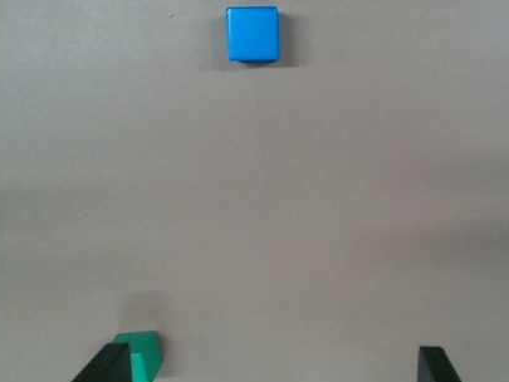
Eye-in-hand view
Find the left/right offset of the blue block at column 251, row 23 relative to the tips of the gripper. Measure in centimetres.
left: 4.4 centimetres
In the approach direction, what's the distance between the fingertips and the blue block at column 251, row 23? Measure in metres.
about 0.322 metres
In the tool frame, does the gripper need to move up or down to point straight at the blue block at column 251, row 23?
up
